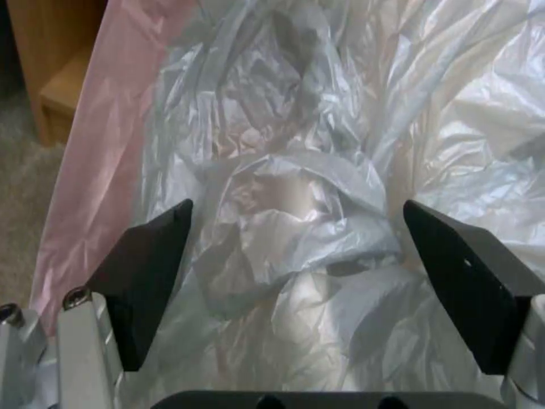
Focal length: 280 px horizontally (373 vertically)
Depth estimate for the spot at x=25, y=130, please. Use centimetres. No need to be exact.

41

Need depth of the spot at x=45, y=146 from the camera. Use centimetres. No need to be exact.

41

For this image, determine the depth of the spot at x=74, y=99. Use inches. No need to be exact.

15

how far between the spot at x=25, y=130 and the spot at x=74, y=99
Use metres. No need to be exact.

0.09

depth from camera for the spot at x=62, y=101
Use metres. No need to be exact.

0.38

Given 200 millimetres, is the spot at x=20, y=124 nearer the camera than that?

No

